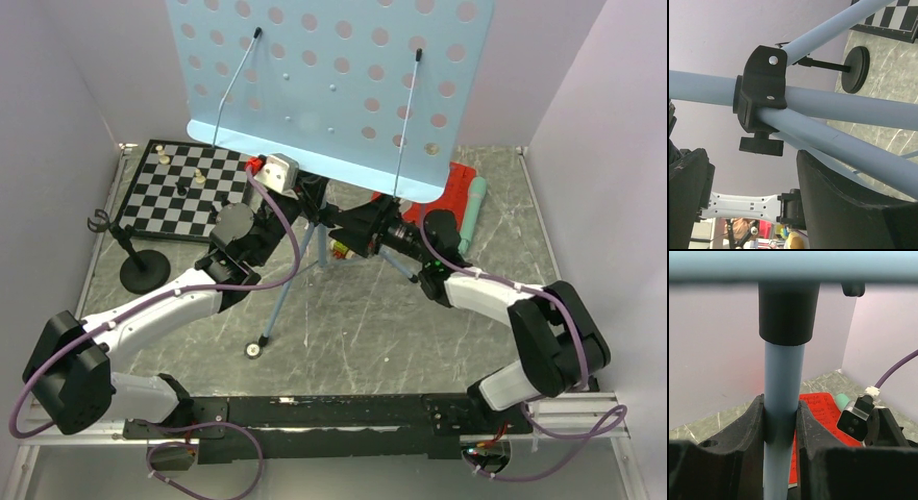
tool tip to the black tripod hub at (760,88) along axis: 2.0 centimeters
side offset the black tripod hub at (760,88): right by 0.6 centimeters
